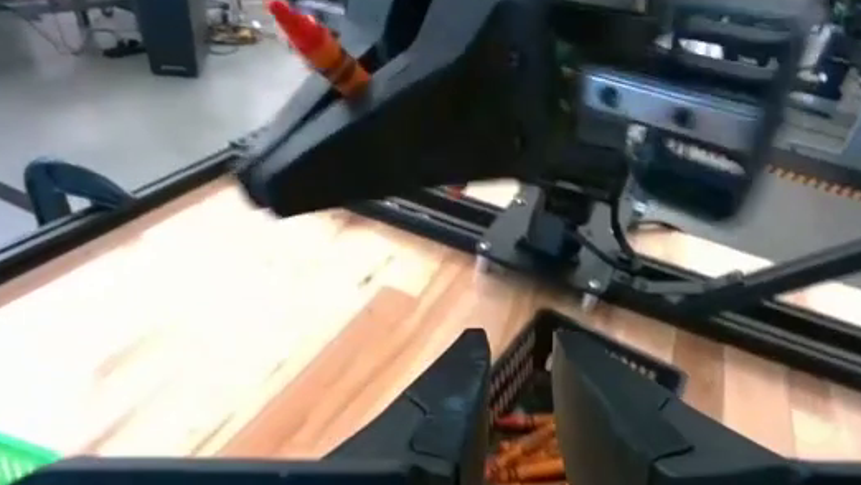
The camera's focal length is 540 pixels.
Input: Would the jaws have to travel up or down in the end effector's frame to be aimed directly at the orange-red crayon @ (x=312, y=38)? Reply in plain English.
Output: You'd move up.
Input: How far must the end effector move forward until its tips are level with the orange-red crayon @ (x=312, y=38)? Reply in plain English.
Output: 3.2 centimetres forward.
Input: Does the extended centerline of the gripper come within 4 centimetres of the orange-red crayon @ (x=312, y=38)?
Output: No
